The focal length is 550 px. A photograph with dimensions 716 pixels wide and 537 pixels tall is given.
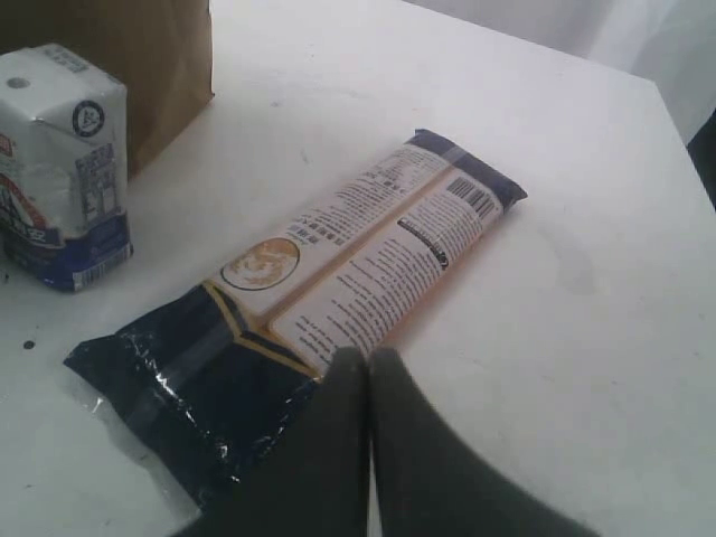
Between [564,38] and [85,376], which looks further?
[564,38]

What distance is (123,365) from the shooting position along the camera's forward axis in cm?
24.1

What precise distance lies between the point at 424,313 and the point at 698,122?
0.68 meters

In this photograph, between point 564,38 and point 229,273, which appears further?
point 564,38

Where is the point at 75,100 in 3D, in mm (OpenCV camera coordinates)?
(-111, -57, 220)

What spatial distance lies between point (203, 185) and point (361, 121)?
0.16 m

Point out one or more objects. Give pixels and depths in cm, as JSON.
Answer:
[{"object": "long noodle packet", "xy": [337, 281], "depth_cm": 29.1}]

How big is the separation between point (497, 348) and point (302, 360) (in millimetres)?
124

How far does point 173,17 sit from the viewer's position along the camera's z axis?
13.44 inches

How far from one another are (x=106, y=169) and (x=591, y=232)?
343 millimetres

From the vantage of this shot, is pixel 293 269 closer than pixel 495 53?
Yes

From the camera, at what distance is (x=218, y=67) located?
46.3 centimetres

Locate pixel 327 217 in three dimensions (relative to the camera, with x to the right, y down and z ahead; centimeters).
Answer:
(-1.8, -1.6, 32.6)

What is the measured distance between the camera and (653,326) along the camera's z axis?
367 millimetres

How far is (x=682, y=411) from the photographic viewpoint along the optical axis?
32.1 centimetres

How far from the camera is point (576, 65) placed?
0.68 m

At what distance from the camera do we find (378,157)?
16.95 inches

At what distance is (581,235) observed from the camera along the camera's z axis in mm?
420
